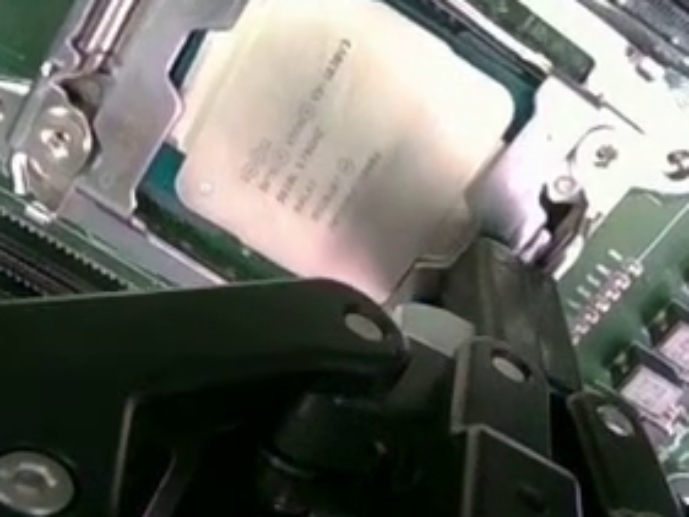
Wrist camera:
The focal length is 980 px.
quick q: pixel (405, 346) farther from cam than pixel (295, 82)?
(A) Yes
(B) No
(B) No
How far is the cpu at (346, 113) away from pixel (405, 346)?
(A) 4.6 cm
(B) 1.5 cm
(C) 8.0 cm
(D) 2.6 cm
(A) 4.6 cm
Pixel (587, 354) and pixel (334, 268): distance?
(A) 4.8 cm
(B) 2.4 cm
(C) 9.5 cm
(D) 18.7 cm
(A) 4.8 cm
Which is nearer in depth, pixel (677, 471) or pixel (555, 101)?
(A) pixel (555, 101)
(B) pixel (677, 471)
(A) pixel (555, 101)
i need the depth for pixel (62, 211)
(A) 16.5 cm
(B) 3.8 cm
(C) 7.9 cm
(D) 1.8 cm
(A) 16.5 cm
